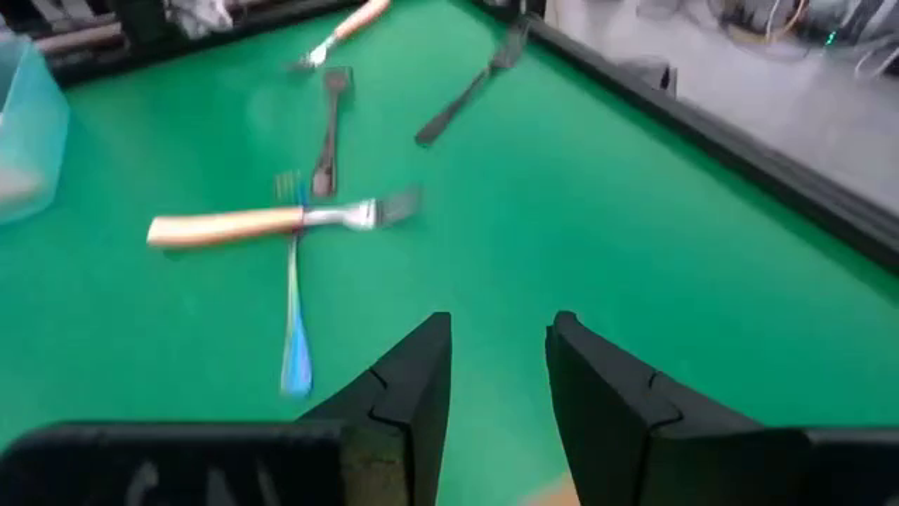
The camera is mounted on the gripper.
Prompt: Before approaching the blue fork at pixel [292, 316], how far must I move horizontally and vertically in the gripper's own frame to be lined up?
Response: Left by 117 mm and down by 86 mm.

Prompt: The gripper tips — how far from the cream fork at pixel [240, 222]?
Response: Approximately 289 mm.

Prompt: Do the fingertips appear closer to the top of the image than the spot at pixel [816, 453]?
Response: Yes.

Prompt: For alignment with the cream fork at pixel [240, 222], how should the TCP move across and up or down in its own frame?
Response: Left by 171 mm and down by 41 mm.

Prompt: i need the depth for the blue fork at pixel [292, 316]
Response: Approximately 295 mm.

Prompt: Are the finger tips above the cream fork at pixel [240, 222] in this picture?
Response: No.

